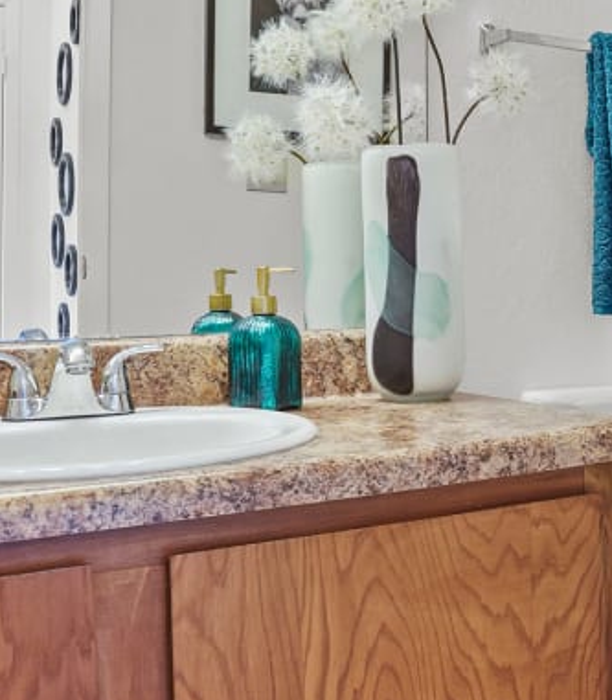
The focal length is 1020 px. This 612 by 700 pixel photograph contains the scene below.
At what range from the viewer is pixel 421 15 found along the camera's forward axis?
1.55 meters

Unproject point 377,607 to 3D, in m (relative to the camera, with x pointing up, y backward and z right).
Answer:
(-0.26, -1.04, 0.07)

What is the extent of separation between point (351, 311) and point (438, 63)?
1.49ft

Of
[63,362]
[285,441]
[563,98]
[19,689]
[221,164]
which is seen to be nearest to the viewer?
[19,689]

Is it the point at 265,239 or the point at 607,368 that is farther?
the point at 607,368

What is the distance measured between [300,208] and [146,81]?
0.29m

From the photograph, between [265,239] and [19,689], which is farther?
[265,239]

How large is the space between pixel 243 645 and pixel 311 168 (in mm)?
795

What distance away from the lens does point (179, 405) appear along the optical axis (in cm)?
141

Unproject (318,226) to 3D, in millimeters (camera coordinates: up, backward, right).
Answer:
(188, -1550, 21)

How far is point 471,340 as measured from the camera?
1770mm

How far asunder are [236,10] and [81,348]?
582 mm

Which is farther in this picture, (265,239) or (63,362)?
(265,239)

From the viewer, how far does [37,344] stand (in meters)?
1.37

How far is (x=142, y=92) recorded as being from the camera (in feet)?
4.77

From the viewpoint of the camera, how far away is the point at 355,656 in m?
1.03

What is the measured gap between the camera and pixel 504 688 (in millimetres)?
1122

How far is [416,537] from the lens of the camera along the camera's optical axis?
3.47 feet

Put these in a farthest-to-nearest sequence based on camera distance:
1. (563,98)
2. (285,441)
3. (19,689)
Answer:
(563,98) → (285,441) → (19,689)

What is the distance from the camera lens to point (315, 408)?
1434mm

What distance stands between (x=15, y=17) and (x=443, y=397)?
773mm

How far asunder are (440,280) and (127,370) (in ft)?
1.46

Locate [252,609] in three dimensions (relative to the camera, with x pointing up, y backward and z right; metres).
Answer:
(-0.24, -0.98, -0.05)
